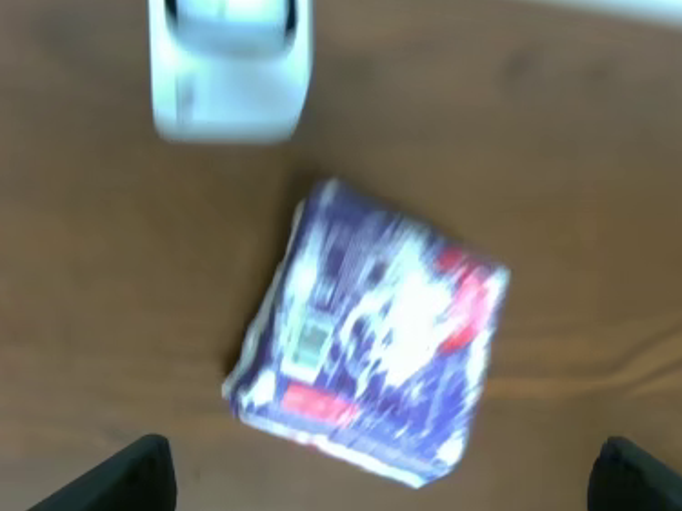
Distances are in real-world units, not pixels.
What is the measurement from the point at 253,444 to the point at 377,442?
7.6 cm

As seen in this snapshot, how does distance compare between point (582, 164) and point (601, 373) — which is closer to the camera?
point (601, 373)

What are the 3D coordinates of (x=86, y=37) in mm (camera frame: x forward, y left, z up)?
(374, 156, 134)

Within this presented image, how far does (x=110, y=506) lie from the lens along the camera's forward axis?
81 mm

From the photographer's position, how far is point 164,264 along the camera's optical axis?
34.8 centimetres

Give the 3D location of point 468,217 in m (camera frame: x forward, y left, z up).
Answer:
(0.414, -0.091, 0.027)

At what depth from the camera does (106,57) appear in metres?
0.374

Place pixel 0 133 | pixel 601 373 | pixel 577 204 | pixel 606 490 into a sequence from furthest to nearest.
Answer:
pixel 577 204, pixel 601 373, pixel 0 133, pixel 606 490

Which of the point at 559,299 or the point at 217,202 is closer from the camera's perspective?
the point at 217,202

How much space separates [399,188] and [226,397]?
0.594 feet

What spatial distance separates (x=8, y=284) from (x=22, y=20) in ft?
0.533

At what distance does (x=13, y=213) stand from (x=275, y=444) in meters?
0.192

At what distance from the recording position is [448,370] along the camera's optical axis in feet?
1.028

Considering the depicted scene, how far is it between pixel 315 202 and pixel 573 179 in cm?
23.0

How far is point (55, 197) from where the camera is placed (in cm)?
34.2

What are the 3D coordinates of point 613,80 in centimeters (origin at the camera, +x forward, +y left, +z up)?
(49.4, -23.5, 15.0)

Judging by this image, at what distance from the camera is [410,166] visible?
0.412m

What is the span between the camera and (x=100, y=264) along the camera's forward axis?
1.109ft

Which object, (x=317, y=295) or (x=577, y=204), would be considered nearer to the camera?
(x=317, y=295)

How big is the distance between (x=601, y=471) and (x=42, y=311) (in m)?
0.306

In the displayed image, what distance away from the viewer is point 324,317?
0.304 m

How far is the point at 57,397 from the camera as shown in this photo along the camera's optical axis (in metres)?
0.313

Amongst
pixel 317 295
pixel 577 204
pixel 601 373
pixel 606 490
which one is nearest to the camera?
pixel 606 490
